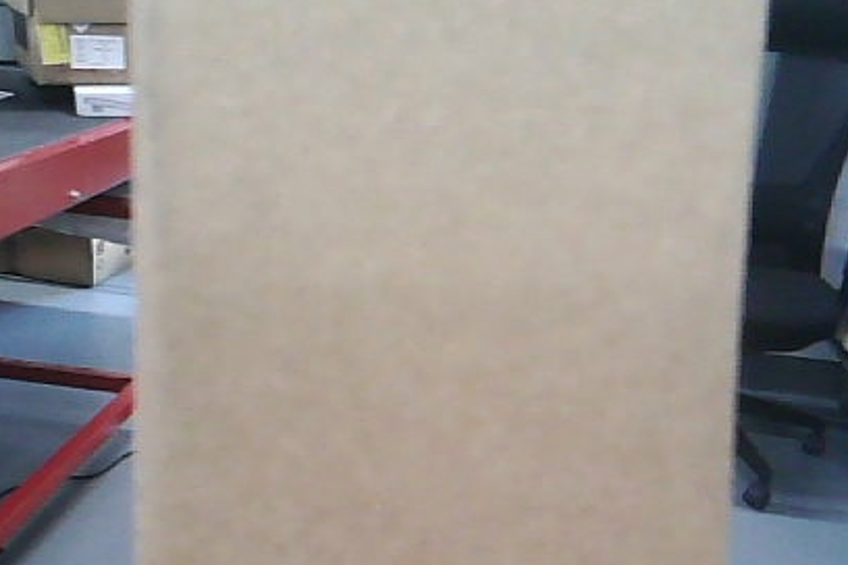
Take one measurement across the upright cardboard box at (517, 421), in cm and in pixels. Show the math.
Physical size ≈ 4.6 cm
Opposite edges: (138, 421), (732, 421)
Size in the image = 732 − 138 = 594 px
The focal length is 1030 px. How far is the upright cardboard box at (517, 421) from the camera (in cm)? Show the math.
Distance from the camera = focal length × physical size ÷ size in the image = 1030 × 4.6 ÷ 594 = 8.0 cm
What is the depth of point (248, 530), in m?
0.079
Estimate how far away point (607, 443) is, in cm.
7.9
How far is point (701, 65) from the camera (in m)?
0.077
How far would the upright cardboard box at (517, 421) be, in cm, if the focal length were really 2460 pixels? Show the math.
Distance from the camera = focal length × physical size ÷ size in the image = 2460 × 4.6 ÷ 594 = 19.1 cm
